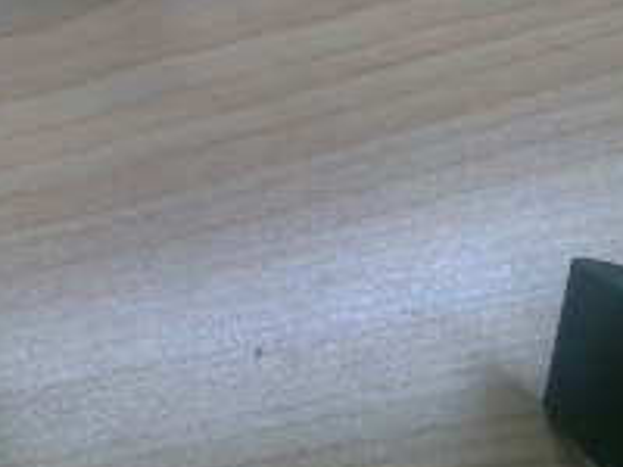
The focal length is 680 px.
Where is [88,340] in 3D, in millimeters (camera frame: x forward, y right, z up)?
(98, -34, -16)

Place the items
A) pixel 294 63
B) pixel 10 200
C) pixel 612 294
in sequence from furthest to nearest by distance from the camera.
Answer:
pixel 294 63, pixel 10 200, pixel 612 294

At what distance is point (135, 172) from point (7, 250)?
0.025 m

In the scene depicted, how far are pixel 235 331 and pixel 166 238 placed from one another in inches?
0.75

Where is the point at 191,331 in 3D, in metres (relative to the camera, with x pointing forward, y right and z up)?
(0.102, -0.018, -0.015)

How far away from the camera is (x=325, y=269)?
111 mm

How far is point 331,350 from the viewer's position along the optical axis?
105 mm

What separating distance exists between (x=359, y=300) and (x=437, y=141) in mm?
35

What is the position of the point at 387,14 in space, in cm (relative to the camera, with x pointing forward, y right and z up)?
(13.9, 1.4, 4.3)

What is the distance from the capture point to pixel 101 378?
96 mm

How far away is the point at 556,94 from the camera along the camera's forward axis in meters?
0.136

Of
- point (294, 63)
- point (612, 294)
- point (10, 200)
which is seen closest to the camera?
point (612, 294)

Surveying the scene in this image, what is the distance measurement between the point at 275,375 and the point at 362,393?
13 millimetres

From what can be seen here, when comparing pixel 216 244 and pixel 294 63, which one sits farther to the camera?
pixel 294 63

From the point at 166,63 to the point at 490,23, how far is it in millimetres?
65

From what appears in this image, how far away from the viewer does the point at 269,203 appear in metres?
0.115

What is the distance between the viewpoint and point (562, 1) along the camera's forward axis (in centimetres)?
14.9

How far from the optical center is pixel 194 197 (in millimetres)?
112

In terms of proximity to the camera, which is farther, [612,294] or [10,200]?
[10,200]

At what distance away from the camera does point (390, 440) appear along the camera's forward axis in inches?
3.96

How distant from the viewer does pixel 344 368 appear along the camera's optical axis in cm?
10.4

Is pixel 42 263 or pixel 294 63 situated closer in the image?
pixel 42 263
